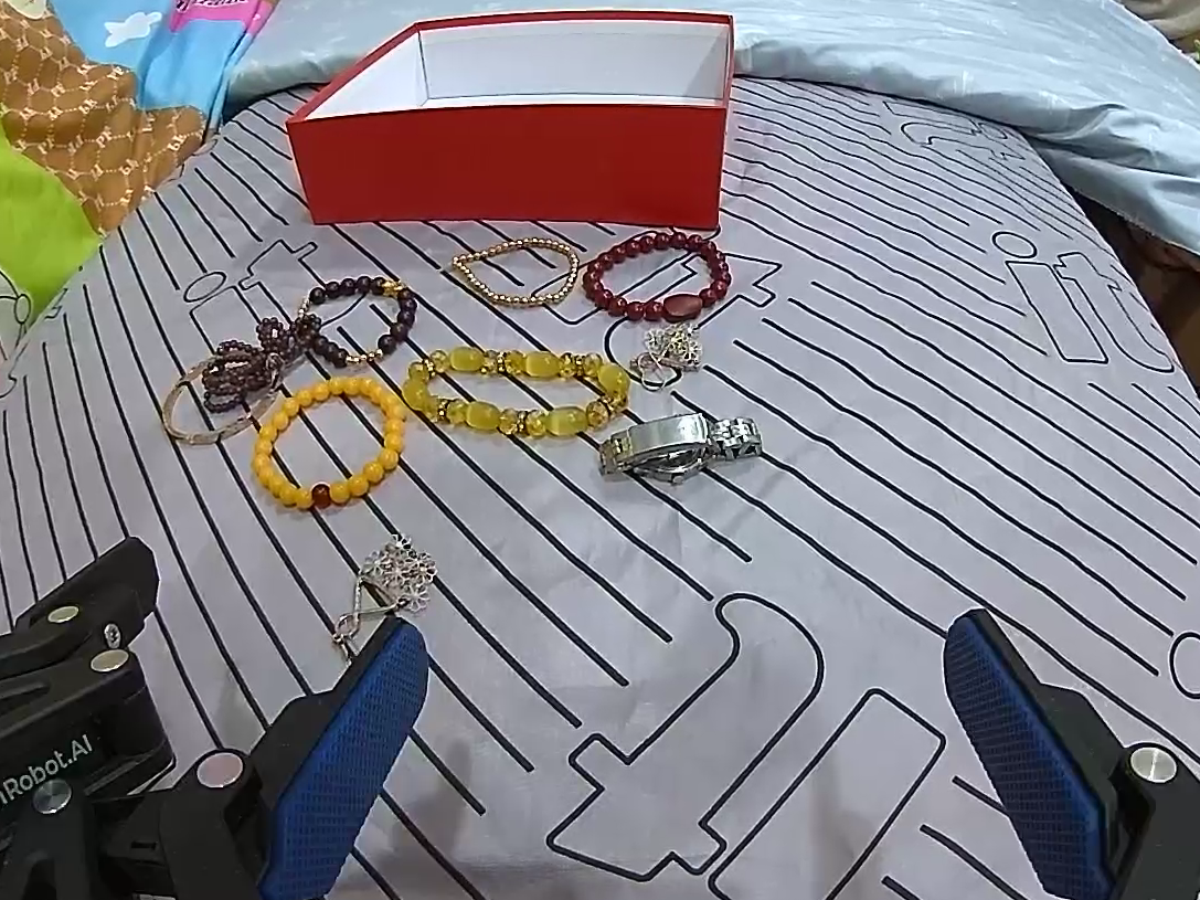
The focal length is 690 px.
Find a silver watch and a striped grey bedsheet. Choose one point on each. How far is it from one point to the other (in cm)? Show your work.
Silver watch: pixel (678, 446), depth ≈ 22.4 cm
Striped grey bedsheet: pixel (904, 493), depth ≈ 23.1 cm
Gap across the image ≈ 8.1 cm
Depth gap = 23.1 - 22.4 = 0.7 cm
Total distance = sqrt(gap across the image^2 + depth gap^2) = sqrt(8.1^2 + 0.7^2) = 8.1 cm
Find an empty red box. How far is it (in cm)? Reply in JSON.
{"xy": [506, 160], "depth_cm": 30.2}
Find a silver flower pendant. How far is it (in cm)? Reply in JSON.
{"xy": [391, 581], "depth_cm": 20.2}
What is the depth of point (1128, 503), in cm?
22.9
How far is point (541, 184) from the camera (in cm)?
31.3
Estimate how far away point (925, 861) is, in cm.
15.1
